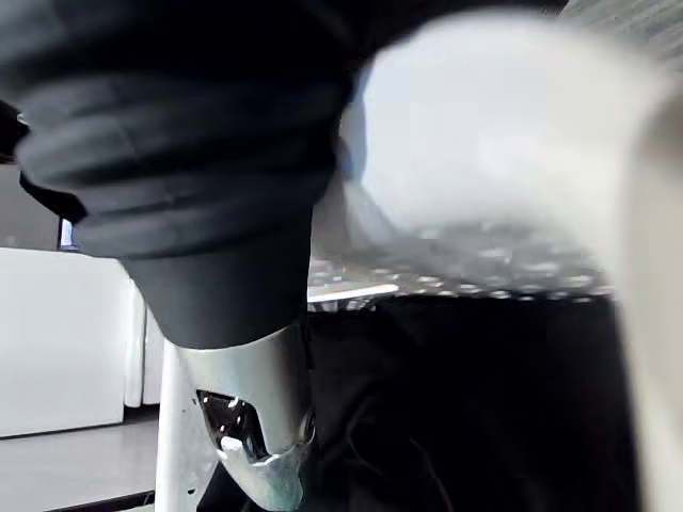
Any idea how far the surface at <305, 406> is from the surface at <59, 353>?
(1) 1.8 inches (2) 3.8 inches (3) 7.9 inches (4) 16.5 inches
(4) 16.5 inches
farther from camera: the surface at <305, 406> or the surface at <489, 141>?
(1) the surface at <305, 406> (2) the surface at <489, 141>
(1) the surface at <305, 406>
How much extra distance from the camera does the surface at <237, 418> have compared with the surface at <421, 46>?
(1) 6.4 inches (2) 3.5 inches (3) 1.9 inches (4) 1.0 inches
(4) 1.0 inches
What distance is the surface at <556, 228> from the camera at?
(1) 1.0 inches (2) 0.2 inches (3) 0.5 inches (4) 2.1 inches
(4) 2.1 inches
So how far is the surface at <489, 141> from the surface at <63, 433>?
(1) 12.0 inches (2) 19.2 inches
(2) 19.2 inches
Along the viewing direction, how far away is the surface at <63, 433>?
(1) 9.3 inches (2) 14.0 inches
(2) 14.0 inches
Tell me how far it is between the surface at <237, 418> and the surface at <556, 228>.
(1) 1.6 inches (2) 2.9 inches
(2) 2.9 inches
